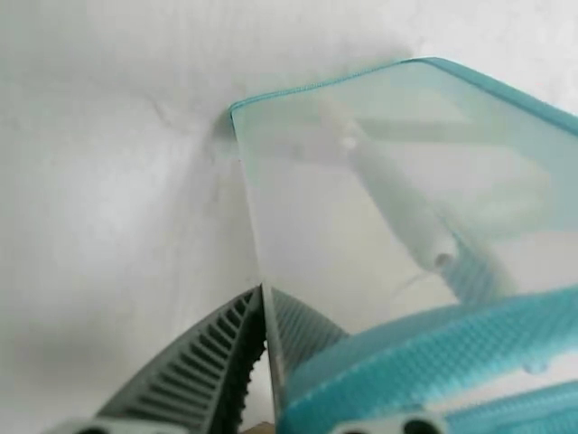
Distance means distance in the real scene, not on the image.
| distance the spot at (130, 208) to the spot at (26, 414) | 17.3 cm |
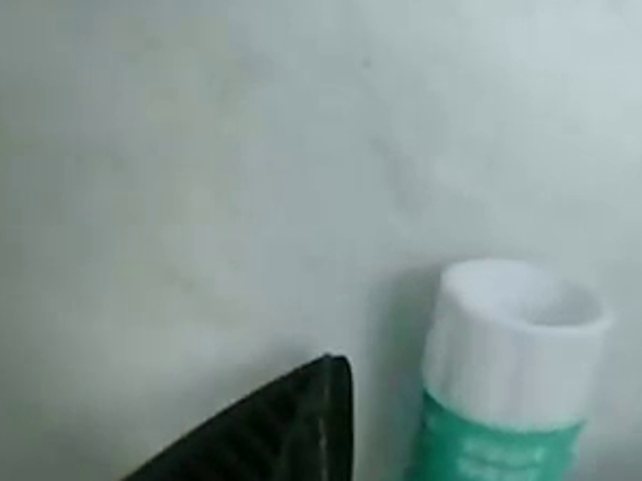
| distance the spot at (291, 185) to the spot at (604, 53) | 4.5 cm |
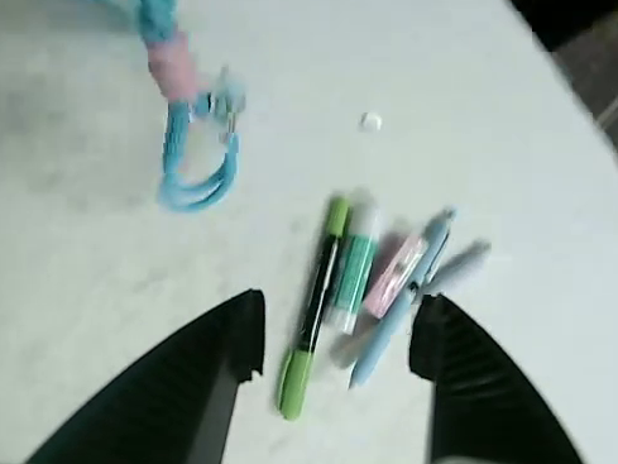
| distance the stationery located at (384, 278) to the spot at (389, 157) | 8.4 cm |
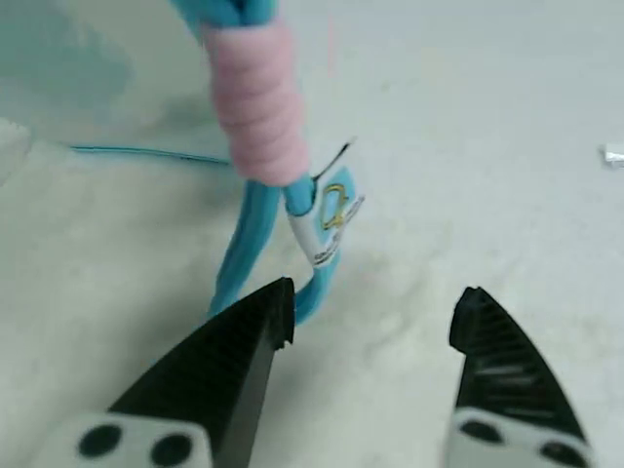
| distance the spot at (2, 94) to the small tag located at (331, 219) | 21.8 cm |
